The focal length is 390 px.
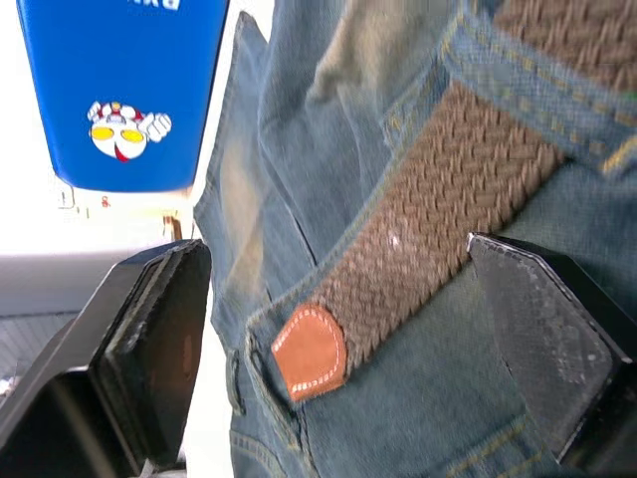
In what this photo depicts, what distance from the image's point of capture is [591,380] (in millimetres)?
59

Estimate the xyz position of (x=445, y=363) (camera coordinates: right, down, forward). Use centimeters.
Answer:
(3.7, 3.7, 11.3)

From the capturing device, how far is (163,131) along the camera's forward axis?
54.8cm

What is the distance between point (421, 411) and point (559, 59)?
4.06 inches

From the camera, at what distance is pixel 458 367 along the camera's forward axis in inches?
4.34

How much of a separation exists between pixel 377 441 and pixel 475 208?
0.297 feet

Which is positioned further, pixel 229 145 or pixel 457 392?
pixel 229 145

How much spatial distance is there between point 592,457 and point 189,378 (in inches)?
2.82

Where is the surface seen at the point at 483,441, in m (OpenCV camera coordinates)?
(0.045, 0.056, 0.105)

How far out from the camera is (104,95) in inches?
18.84

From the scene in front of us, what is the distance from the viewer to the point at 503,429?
3.94 inches

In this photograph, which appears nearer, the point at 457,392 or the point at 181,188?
the point at 457,392

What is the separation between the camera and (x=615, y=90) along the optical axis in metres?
0.08

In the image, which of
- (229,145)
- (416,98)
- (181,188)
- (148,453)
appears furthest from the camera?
(181,188)

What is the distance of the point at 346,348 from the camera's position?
0.14 m

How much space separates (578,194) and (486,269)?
27 millimetres

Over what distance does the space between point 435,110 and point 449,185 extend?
23mm

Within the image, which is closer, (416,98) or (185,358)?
(185,358)

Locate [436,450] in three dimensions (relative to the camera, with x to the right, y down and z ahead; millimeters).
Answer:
(36, 66, 118)

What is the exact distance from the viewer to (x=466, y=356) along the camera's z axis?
4.26 inches

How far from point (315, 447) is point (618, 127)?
0.16 m

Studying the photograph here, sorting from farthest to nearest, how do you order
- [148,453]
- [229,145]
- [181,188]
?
[181,188] > [229,145] > [148,453]

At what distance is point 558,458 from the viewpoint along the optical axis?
0.216 feet
